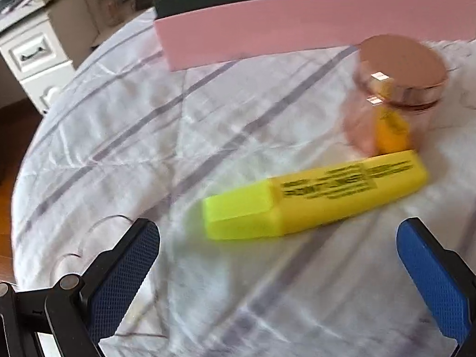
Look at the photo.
<question>If the camera wanted to lean toward the rose-gold jar, which way would it lean, right or left?</question>
<answer>right</answer>
<question>If you guide a person sharing the camera's view toward the rose-gold jar by clock directions, with 12 straight ahead, is it closer to 3 o'clock or 9 o'clock?</question>
<answer>3 o'clock</answer>
